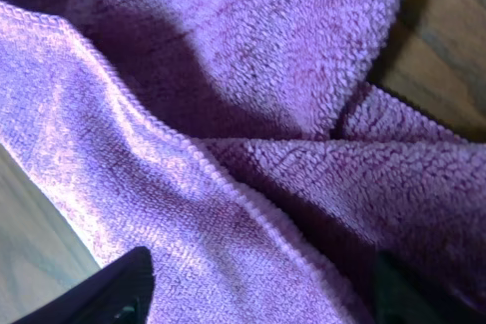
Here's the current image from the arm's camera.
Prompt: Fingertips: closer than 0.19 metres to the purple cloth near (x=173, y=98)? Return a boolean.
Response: true

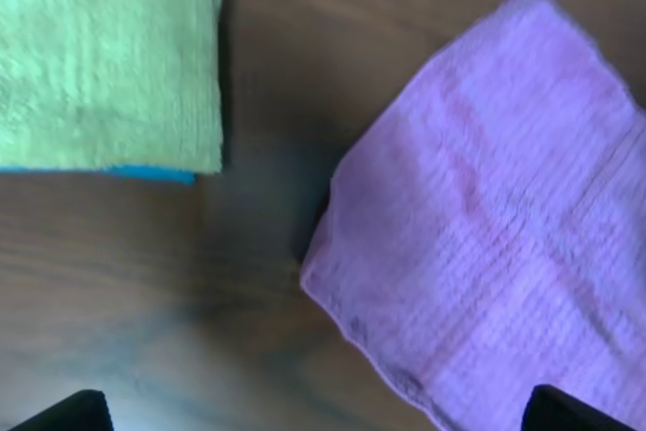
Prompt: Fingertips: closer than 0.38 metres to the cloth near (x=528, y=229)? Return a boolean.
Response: true

